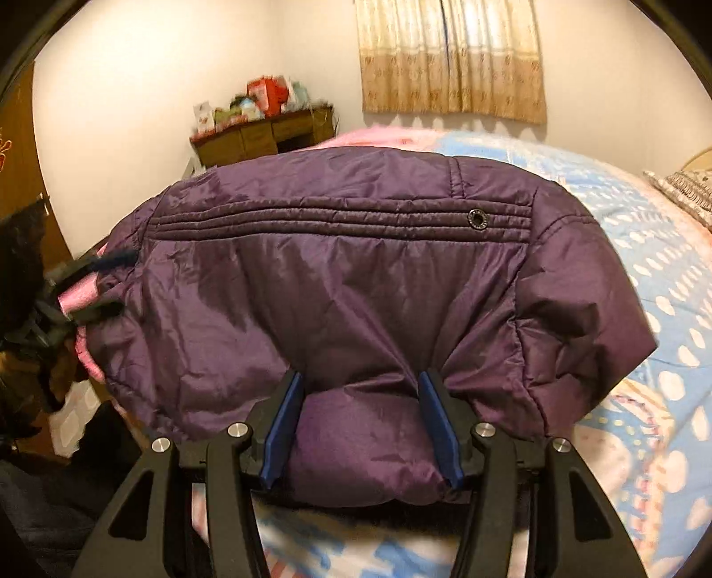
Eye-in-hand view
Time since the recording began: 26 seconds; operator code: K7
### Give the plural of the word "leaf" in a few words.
The plural is "leaves".

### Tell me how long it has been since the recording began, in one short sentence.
It has been 26 seconds since the recording began.

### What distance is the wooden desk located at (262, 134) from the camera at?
1.445 metres

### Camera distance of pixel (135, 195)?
1.192 metres

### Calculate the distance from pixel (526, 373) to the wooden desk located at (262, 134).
1.904 metres

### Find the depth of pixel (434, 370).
0.103 metres

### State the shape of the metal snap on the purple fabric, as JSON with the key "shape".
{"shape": "round"}

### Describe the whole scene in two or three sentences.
Black gripper fingers with blue pads are holding a bunched-up purple padded garment in a bedroom. Behind it is a bed with colorful bedding, and part of another dark gripper shows at the left. A wooden desk with items on it stands near a curtained window at the back.

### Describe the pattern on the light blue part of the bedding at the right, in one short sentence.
It has white spots scattered over the light blue.

